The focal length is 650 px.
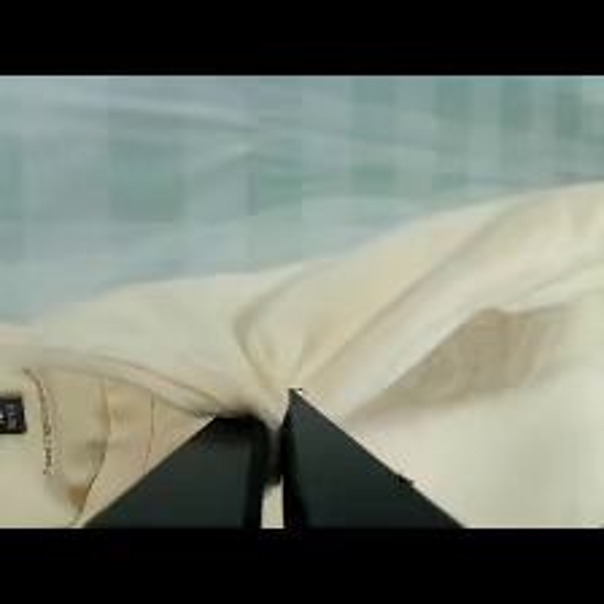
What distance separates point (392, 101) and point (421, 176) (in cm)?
5.4

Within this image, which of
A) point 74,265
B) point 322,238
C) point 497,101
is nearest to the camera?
point 74,265

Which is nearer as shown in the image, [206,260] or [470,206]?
[206,260]

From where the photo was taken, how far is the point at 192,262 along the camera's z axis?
32.8cm

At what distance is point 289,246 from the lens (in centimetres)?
36.7

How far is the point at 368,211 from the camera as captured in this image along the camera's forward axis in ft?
1.33

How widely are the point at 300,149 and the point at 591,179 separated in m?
0.35

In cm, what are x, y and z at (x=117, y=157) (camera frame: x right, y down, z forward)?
(-7.6, -7.2, 30.0)

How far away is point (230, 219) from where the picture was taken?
0.34m

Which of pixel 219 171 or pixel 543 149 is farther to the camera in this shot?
pixel 543 149

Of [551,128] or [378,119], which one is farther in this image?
[551,128]

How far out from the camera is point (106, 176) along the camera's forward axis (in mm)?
297

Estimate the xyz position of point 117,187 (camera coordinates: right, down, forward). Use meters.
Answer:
(-0.076, -0.058, 0.300)

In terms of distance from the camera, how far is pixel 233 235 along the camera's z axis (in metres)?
0.34

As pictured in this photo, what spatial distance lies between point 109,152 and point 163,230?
0.144 feet

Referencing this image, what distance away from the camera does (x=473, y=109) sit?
46.8cm

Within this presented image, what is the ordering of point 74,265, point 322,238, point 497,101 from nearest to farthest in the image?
point 74,265 → point 322,238 → point 497,101

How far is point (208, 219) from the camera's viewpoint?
33.2 centimetres

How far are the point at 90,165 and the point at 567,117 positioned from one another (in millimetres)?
432

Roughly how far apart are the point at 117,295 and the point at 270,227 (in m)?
0.10

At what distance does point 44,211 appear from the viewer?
0.28 metres

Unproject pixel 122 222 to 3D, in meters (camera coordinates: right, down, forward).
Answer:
(-0.074, -0.042, 0.303)
